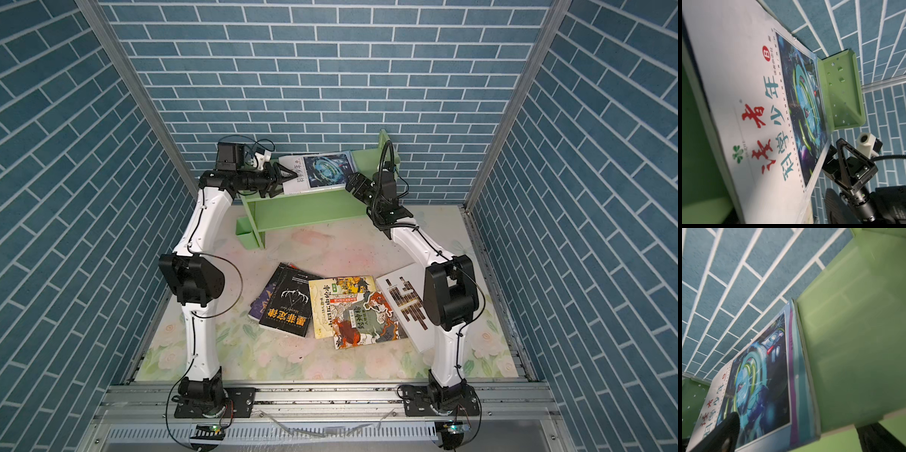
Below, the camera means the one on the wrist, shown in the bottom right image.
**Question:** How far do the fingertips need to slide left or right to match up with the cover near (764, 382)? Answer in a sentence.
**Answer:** The off-center distance of the cover near (764, 382) from the gripper centerline is 0.038 meters to the left.

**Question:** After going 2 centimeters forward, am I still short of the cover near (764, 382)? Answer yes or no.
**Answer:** Yes

